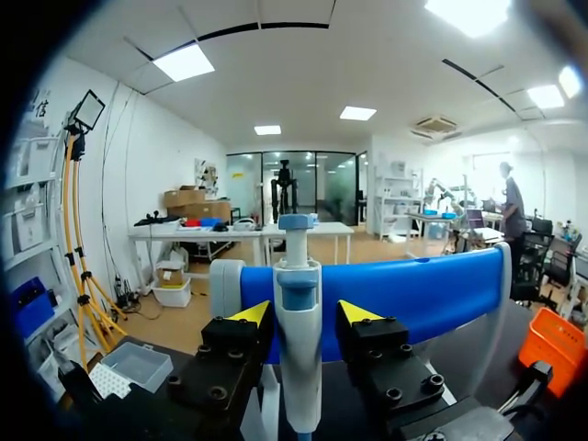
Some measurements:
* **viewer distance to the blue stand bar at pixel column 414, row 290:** 12.1 cm
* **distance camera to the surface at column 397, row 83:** 184.2 cm
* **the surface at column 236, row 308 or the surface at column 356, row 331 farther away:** The surface at column 236, row 308
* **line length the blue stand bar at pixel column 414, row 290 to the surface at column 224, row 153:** 611.4 cm
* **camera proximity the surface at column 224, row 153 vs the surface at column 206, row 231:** The surface at column 206, row 231
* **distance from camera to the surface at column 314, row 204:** 583.5 cm
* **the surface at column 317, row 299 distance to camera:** 9.0 cm
